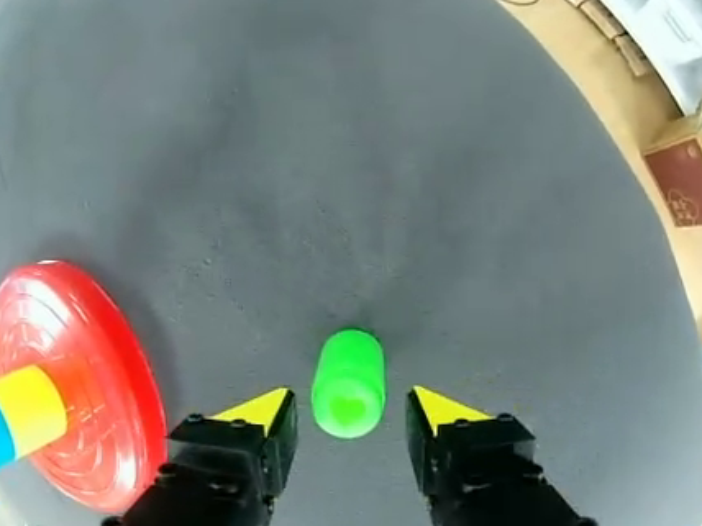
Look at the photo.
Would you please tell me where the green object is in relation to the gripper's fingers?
The green object is between the gripper's two fingers.
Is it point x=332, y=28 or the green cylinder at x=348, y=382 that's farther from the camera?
Point x=332, y=28
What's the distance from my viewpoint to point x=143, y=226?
6.2 inches
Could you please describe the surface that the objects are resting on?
They are resting on a smooth, dark grey surface with a curved edge.
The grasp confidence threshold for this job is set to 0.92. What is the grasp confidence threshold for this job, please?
The grasp confidence threshold is 0.92.
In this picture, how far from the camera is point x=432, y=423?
3.5 inches
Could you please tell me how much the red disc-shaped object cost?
Sorry, I can't tell from the photo.
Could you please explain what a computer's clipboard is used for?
It temporarily holds copied or cut content so that it can be pasted elsewhere.
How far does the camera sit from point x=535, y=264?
5.8 inches
